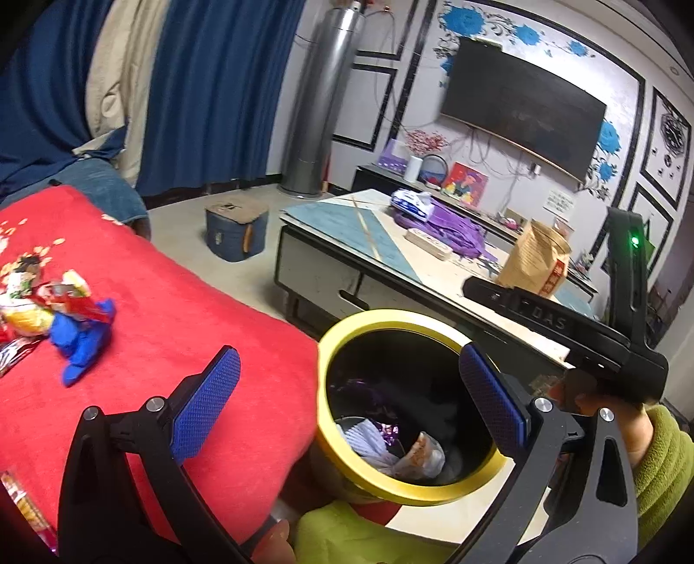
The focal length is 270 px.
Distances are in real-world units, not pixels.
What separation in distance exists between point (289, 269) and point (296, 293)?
0.302ft

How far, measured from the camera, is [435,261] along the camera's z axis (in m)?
0.786

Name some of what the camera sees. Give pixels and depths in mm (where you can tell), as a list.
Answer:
- low coffee table [347,226]: 838 mm
- blue box [237,232]: 1162 mm
- red-covered sofa [174,304]: 198 mm
- blue wrapper [83,339]

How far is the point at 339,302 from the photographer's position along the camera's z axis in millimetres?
825

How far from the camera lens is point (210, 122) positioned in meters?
1.478

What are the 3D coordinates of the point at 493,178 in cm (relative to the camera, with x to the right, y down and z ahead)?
(111.0, -73.8, 171.1)

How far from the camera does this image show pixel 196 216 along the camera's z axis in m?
1.534

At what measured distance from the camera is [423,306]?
0.672 m

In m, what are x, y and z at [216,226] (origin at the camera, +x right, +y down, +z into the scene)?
(-0.626, -0.238, 1.161)

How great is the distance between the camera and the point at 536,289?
0.635 m

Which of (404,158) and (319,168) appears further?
(319,168)

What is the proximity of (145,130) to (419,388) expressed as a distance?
1.923m

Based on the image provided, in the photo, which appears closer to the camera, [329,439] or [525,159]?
[329,439]

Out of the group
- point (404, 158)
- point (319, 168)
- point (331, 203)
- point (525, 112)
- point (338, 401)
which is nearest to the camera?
point (338, 401)

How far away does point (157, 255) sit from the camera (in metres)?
0.247

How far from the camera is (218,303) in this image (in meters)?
0.224

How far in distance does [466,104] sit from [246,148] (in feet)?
5.692

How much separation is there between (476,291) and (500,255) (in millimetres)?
960
